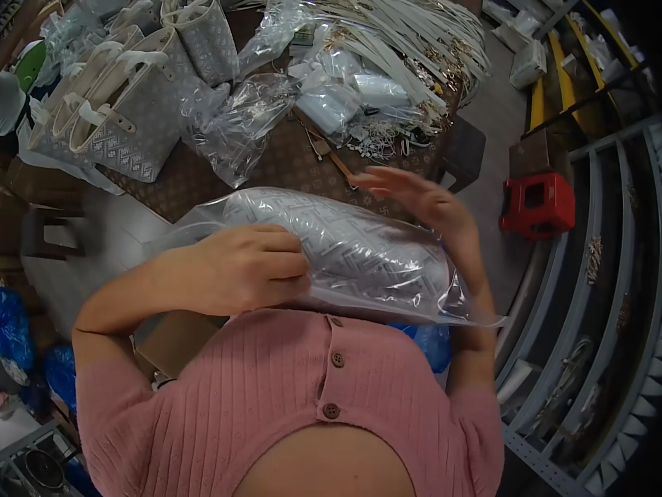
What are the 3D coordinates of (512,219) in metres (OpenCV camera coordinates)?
(1.167, -0.182, 1.312)

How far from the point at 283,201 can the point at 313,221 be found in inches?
1.78

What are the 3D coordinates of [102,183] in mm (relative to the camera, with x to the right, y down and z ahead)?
(-1333, -392, 1007)

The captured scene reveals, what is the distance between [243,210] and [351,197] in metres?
0.36

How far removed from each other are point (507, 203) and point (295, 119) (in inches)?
58.93

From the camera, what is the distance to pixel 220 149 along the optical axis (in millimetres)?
519

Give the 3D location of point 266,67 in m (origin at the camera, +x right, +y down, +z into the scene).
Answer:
(-0.171, -0.524, 0.580)

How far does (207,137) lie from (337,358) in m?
0.59

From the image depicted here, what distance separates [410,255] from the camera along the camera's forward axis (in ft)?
0.88

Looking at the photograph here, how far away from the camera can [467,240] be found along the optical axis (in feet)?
0.98

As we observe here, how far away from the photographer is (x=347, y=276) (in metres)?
0.26

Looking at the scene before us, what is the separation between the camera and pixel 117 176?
51.7cm

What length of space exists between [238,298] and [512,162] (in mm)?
1852

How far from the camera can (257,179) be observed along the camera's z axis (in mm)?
560

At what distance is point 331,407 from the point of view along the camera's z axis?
0.16m

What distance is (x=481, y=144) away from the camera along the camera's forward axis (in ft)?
3.02

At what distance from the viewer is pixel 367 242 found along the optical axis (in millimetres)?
265

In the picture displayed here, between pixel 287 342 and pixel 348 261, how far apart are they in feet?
0.34
